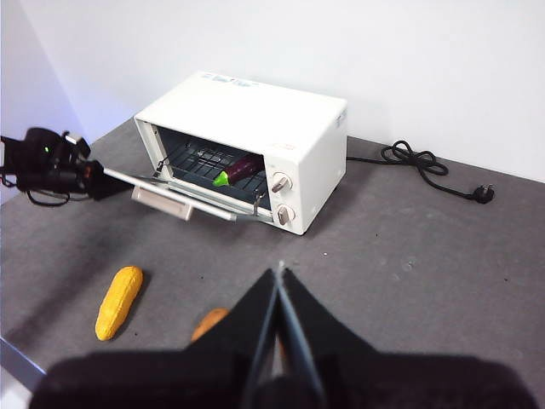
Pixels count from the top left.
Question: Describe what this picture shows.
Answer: A white toaster oven with its door open and an eggplant inside sits on a dark grey surface, with a black robot gripper at the left, a yellow corn-like object and a partly hidden orange-brown object in front, and a dark gripper in the foreground.

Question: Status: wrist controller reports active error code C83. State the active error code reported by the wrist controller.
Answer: The active error code is C83.

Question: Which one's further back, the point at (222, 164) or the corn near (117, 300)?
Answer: point at (222, 164)

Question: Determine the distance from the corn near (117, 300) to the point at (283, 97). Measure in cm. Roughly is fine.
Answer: 46

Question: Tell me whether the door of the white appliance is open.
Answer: Yes, the door is open.

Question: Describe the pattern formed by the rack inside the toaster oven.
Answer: The rack forms a grid of thin crossing wires.

